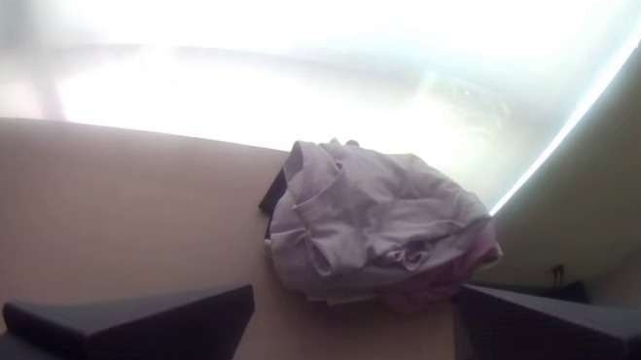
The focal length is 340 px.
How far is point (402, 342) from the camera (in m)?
0.470
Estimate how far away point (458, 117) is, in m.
0.692
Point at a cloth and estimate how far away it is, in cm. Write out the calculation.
Pixel: (375, 221)
Endpoints: (273, 210), (472, 245)
Span in the image = √((472 - 273)² + (245 - 210)²) = 202 px
Real span ≈ 29.0 cm
Depth = focal length × real span / span in the image = 340 × 29.0 / 202 = 48.8 cm
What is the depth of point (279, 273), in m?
0.429
